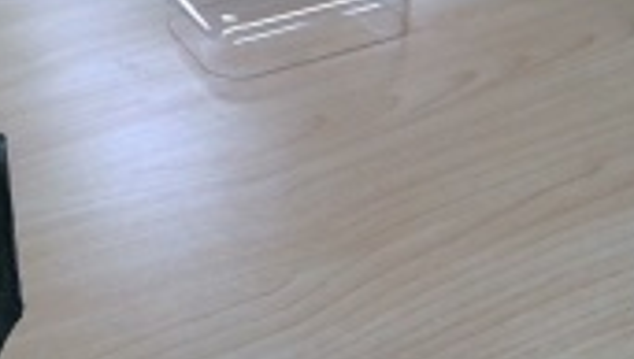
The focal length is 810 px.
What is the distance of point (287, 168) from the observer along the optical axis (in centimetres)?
39.5

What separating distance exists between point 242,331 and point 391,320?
5.8 centimetres

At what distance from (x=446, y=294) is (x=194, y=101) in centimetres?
18.9

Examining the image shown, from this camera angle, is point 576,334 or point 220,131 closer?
point 576,334

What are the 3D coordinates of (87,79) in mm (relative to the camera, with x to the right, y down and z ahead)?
(-137, -59, 467)

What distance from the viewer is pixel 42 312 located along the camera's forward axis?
32.2 cm

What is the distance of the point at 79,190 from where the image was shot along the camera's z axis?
38.4 cm

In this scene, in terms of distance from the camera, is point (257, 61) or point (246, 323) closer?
point (246, 323)

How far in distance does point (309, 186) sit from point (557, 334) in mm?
131

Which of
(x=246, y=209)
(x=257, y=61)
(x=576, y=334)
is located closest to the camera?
(x=576, y=334)

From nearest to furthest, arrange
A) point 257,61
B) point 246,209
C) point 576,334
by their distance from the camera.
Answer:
point 576,334 → point 246,209 → point 257,61

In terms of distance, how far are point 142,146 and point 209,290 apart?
11.2 cm

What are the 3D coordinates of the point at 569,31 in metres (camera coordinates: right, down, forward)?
(0.152, -0.090, 0.500)

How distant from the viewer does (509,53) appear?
0.480m

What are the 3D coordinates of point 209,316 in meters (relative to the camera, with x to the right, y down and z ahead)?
(-0.044, 0.055, 0.321)

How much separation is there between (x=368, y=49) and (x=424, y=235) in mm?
165

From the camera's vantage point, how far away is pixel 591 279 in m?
0.336

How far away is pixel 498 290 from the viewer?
1.086 ft

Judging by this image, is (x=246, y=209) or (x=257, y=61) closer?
(x=246, y=209)

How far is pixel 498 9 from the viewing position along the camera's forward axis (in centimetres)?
52.5

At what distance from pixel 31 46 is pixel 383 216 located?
0.271 metres

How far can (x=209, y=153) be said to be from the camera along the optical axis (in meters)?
0.406

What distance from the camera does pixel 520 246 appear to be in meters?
0.350
